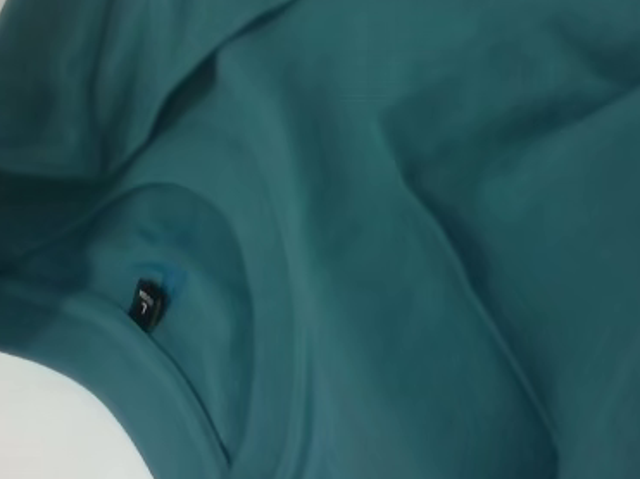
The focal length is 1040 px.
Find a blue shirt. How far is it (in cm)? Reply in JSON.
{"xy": [514, 224], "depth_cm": 27.1}
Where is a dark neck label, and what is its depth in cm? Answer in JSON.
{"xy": [142, 300], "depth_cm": 36.6}
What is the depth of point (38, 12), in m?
0.414
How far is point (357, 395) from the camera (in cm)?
28.1
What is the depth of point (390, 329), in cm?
28.2
